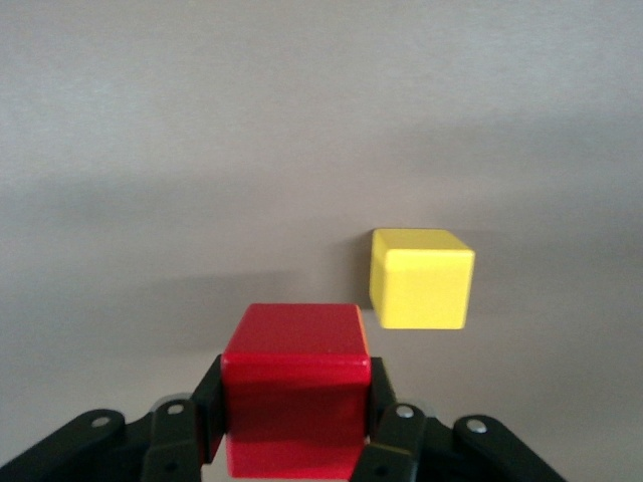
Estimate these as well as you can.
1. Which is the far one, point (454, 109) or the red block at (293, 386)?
Point (454, 109).
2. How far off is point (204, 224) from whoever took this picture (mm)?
263 mm.
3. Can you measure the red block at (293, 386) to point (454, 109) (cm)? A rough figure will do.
20 cm.
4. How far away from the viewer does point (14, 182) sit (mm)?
251 mm.
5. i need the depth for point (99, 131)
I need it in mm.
244 mm.
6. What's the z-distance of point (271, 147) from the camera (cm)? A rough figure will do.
25 cm.
